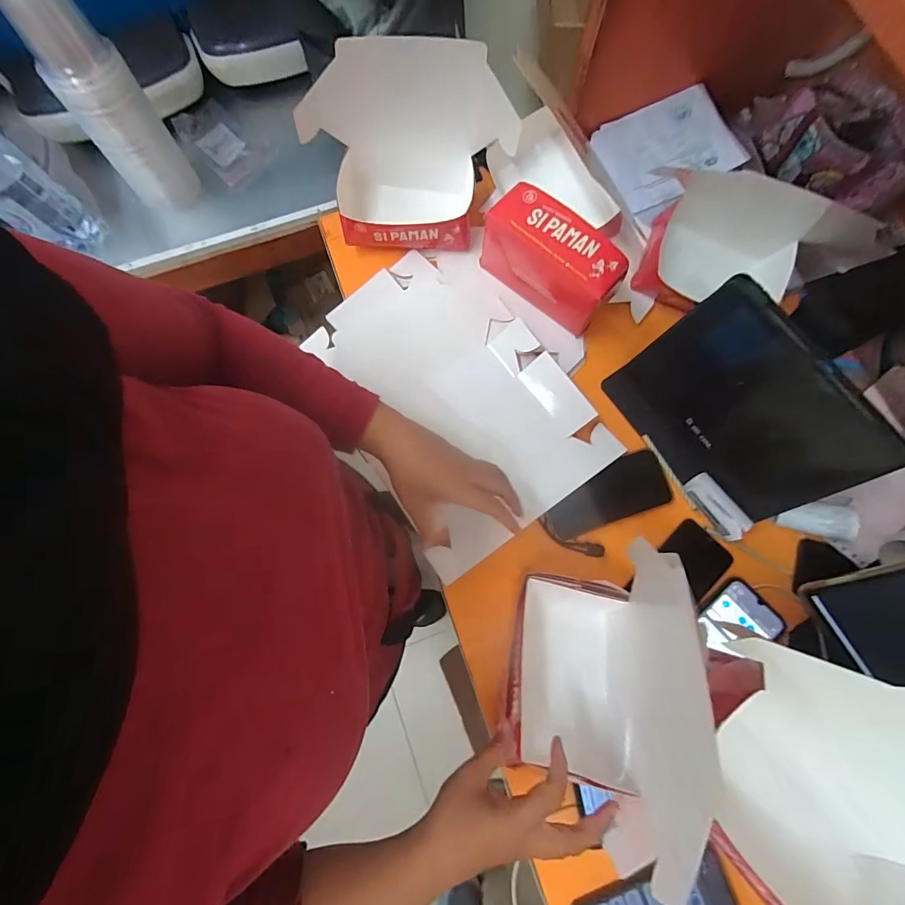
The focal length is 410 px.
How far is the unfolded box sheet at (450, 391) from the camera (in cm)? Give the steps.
Edge pixels: (363, 285), (538, 518)
True span ≈ 39.6 cm
Span in the image = sqrt((538 - 363)^2 + (518 - 285)^2) = 291 px
Depth = focal length * true span / span in the image = 410 * 39.6 / 291 = 55.8 cm
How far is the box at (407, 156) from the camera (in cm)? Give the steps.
Edge pixels: (295, 129), (521, 129)
True span ≈ 29.9 cm
Span in the image = 521 - 295 = 226 px
Depth = focal length * true span / span in the image = 410 * 29.9 / 226 = 54.2 cm
